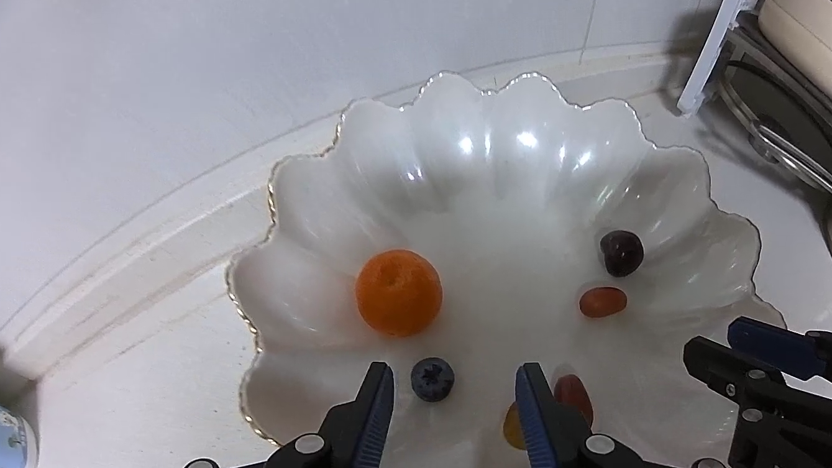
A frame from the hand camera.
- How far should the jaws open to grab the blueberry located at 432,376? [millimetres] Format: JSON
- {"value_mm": 22}
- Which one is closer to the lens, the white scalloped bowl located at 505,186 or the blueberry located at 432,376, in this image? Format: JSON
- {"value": "blueberry"}
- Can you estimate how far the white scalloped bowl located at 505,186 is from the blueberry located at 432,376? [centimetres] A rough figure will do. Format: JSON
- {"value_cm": 14}
